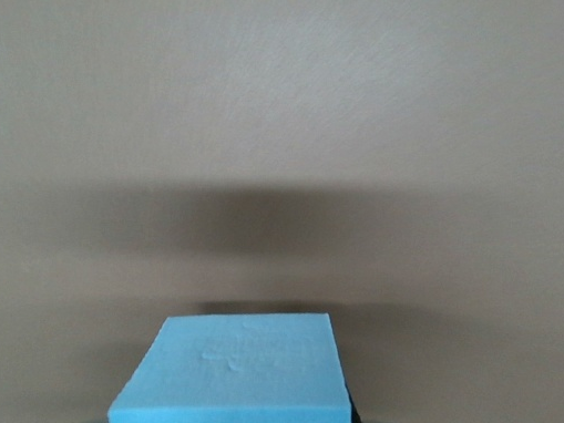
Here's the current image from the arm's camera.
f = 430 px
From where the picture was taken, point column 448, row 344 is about 19.4 centimetres away.
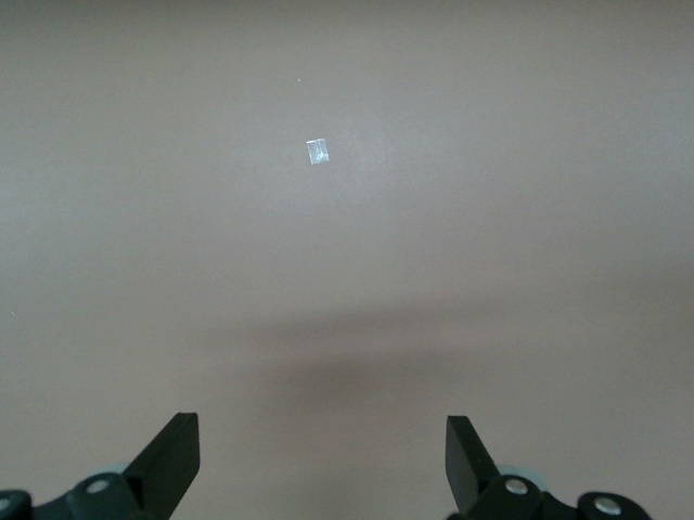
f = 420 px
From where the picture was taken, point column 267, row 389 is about 58.3 centimetres away.
